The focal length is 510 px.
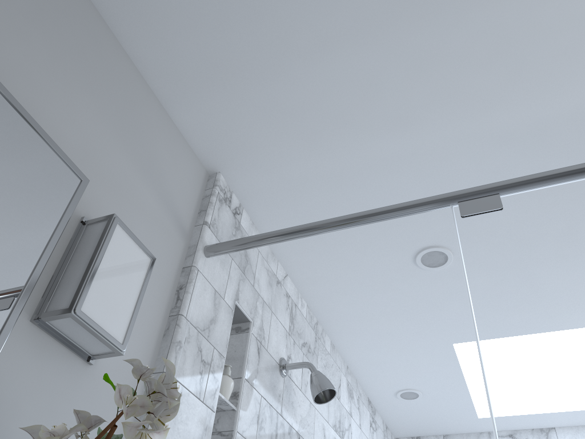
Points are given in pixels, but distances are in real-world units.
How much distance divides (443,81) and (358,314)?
463 cm

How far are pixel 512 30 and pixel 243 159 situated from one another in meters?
0.86

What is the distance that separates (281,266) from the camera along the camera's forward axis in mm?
6137

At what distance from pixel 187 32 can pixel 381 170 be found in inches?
28.7

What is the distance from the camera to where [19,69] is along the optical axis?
3.42 feet

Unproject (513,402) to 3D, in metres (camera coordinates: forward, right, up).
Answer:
(5.42, 2.37, -1.95)

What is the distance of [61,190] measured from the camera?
1044 mm

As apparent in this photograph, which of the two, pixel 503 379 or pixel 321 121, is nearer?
pixel 321 121

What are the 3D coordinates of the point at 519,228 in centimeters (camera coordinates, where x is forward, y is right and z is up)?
(522, 234, -9)

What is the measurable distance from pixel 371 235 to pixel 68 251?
5.00 meters

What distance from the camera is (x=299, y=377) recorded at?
5.31m

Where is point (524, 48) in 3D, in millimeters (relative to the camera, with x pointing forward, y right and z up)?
(1317, 604, 443)

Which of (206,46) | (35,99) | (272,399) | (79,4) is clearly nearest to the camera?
(35,99)

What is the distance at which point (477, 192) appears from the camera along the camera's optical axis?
4.09ft

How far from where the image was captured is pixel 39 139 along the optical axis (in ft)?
3.33

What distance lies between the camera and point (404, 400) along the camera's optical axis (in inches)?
223

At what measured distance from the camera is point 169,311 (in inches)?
53.1

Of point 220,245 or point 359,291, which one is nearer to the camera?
point 220,245

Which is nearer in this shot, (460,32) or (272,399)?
(460,32)

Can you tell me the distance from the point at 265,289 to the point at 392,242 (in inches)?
61.2

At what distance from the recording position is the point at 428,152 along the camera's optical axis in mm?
1587

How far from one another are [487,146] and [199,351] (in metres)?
4.20

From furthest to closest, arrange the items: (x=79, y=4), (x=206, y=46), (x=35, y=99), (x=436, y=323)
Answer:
(x=436, y=323), (x=206, y=46), (x=79, y=4), (x=35, y=99)
